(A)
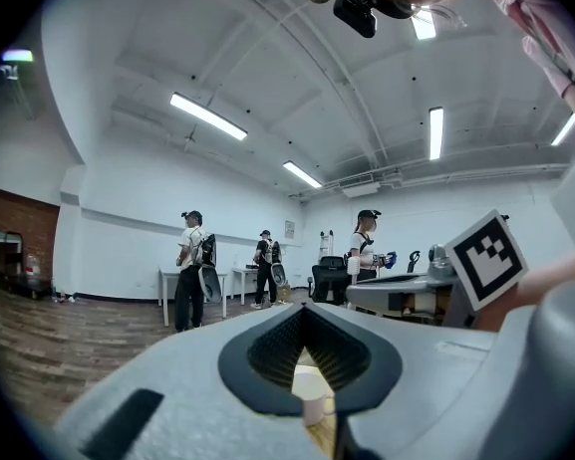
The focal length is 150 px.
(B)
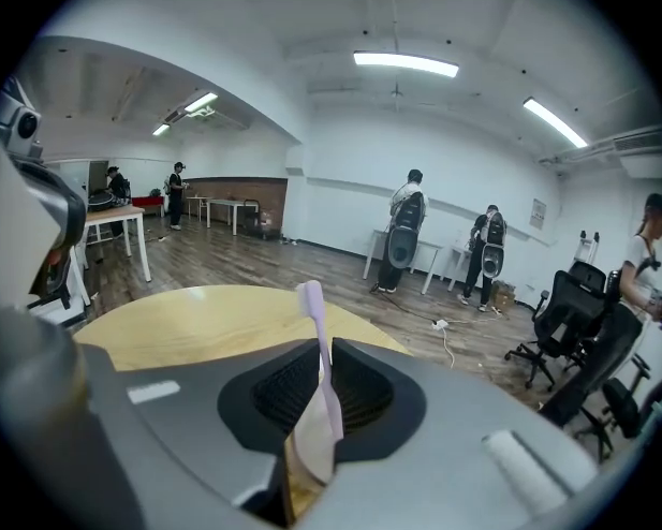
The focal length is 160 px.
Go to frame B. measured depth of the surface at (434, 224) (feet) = 8.7
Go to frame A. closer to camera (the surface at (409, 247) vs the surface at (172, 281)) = surface at (172, 281)
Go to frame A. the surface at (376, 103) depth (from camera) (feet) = 5.8
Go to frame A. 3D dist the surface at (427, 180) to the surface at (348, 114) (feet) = 7.3
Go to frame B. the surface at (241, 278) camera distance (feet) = 5.7
